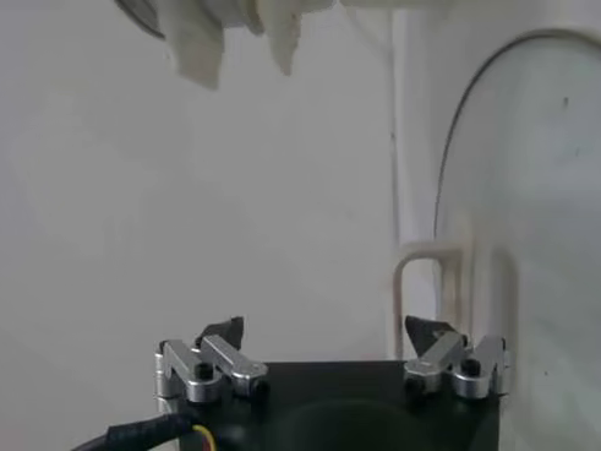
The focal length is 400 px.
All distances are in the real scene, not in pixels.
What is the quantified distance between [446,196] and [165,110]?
43.1 cm

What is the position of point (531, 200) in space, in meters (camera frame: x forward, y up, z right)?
(0.198, 0.012, 0.115)

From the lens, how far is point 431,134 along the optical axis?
0.383m

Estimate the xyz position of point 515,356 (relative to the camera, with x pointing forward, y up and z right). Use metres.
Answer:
(0.223, -0.073, 0.121)

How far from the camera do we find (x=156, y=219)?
24.04 inches

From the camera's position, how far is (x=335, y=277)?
1.991 feet

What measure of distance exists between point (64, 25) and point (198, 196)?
0.995ft

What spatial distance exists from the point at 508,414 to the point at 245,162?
1.501 ft

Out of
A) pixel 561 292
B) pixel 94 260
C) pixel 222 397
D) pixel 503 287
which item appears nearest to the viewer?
pixel 222 397

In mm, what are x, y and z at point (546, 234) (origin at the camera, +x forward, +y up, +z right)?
(188, -4, 117)

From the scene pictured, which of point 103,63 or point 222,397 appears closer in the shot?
point 222,397

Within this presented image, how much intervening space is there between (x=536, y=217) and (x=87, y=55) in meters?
0.614

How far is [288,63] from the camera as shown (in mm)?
274

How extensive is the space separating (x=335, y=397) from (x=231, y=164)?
482mm

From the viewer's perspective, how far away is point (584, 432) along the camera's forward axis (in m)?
0.169

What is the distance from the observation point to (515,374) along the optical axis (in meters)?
0.224

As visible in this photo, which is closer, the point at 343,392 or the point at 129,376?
the point at 343,392

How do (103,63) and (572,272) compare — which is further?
(103,63)

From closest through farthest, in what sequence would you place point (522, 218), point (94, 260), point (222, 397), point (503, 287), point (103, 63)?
point (222, 397)
point (522, 218)
point (503, 287)
point (103, 63)
point (94, 260)

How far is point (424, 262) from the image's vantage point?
17.12 inches

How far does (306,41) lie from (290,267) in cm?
32.5

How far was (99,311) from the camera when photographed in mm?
636

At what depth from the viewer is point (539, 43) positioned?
18.2 centimetres
